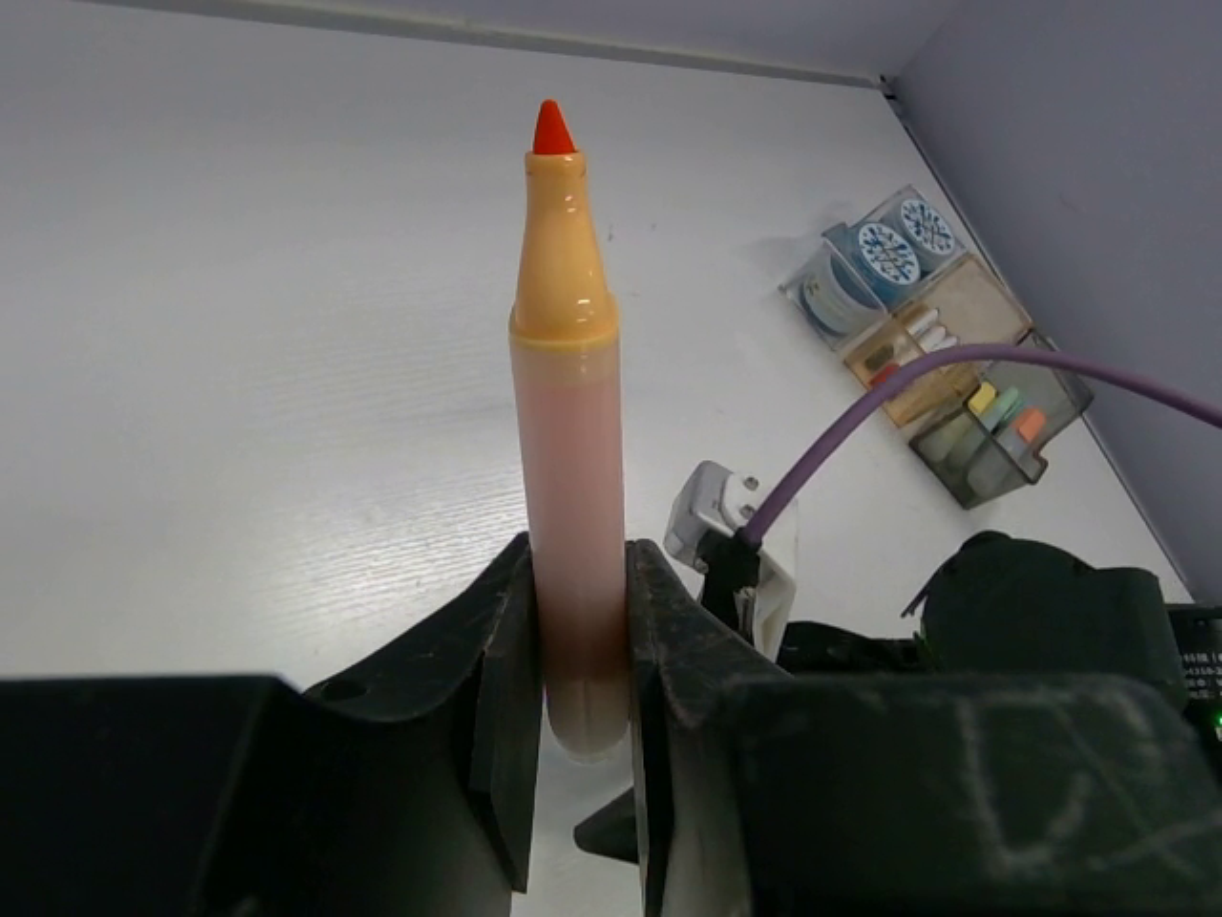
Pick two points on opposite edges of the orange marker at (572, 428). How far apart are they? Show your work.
Physical size ≈ 1.4 cm
Edge pixels: (520, 430), (620, 427)
Size in the image = √((620 - 520)² + (430 - 427)²) = 100 px
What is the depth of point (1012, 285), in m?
0.825
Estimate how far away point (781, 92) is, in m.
0.749
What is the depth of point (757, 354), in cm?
57.3
